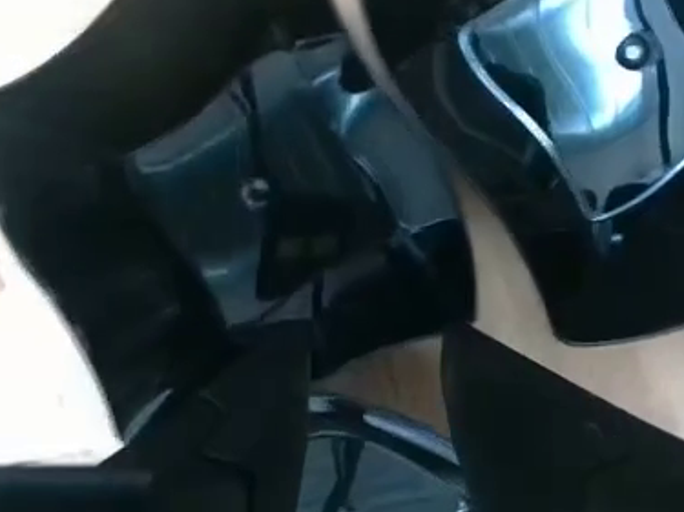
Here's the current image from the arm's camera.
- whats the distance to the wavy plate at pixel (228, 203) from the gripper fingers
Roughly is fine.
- ~5 cm.
